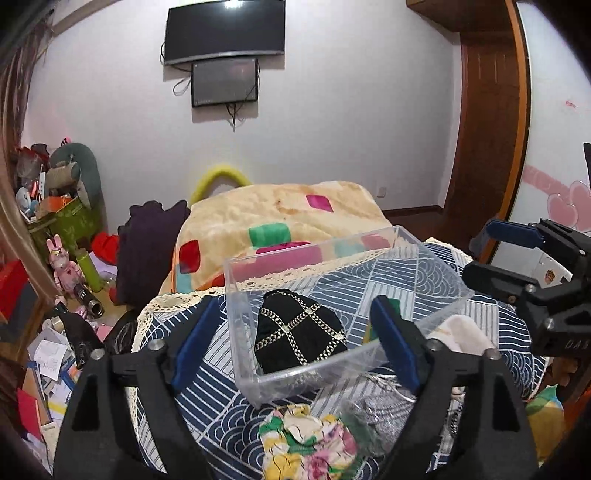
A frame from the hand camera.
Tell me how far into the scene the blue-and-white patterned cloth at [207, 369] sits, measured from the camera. 21.1 cm
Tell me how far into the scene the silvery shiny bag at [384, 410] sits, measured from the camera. 14.6 cm
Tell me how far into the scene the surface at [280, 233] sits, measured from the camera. 55.5 cm
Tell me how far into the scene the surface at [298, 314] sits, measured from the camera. 23.5 cm
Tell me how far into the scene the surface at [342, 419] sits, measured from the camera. 15.8 cm
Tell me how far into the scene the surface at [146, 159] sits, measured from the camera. 116.5 cm
